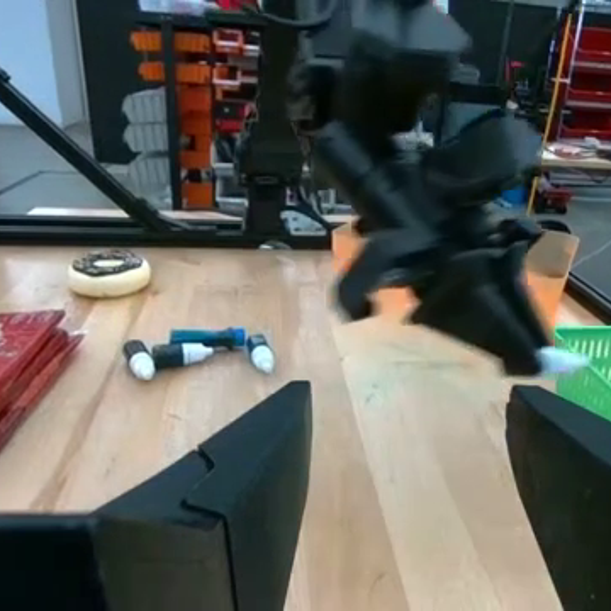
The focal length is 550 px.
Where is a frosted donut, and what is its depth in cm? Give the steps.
Position in the image: (107, 272)
Edges: (68, 276), (150, 270)
Span in pixels = √((150 - 68)² + (276 - 270)²) = 82 px
Real span ≈ 8.2 cm
Depth = focal length · real span / span in pixels = 550 · 8.2 / 82 = 55.0 cm
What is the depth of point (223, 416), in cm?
40.0
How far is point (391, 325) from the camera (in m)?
0.56
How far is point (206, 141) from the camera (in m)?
2.50
